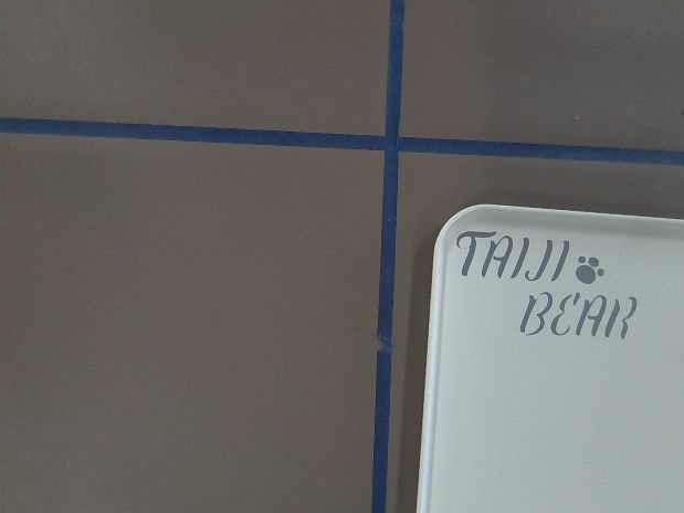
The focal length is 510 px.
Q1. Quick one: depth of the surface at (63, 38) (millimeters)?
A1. 340 millimeters

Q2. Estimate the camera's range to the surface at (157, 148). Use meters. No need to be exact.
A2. 0.34 meters

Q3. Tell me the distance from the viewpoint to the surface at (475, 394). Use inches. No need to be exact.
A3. 14 inches

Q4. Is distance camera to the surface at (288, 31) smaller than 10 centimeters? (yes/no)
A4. no

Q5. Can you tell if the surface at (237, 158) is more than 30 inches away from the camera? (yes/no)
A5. no

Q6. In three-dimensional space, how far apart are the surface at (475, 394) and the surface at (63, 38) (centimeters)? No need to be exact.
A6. 36 centimeters

